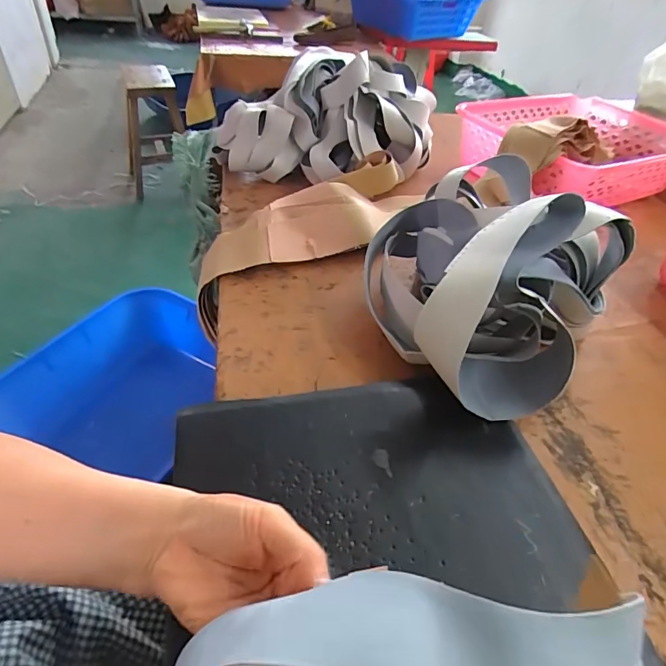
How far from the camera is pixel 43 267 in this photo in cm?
160.0

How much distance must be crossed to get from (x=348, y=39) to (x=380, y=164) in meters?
1.147

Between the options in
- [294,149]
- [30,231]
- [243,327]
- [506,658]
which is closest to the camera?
[506,658]

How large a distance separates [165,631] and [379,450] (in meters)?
0.234

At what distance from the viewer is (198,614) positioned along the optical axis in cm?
26.4

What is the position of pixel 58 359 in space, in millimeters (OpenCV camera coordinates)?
(-753, 66, 1227)

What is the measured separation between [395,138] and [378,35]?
1053 millimetres

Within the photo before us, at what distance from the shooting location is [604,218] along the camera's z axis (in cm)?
40.6

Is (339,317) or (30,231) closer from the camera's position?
(339,317)

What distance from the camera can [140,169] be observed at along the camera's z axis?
1.831 metres

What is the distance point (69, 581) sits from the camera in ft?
0.973

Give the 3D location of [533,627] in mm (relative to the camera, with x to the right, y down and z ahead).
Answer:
(94, 136, 222)

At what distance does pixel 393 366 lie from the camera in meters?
0.490

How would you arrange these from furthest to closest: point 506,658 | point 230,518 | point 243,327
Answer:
point 243,327 → point 230,518 → point 506,658

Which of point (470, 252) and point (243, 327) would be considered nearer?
point (470, 252)

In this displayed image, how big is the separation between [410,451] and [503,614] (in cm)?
18.7

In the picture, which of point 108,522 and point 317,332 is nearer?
point 108,522

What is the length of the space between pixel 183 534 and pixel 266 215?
42.2 cm

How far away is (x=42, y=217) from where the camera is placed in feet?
5.665

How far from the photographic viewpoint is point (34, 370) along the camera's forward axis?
3.974 feet

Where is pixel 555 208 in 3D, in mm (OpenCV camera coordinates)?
(222, -127, 431)

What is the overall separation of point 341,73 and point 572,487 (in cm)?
71.8

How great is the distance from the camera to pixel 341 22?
1492mm
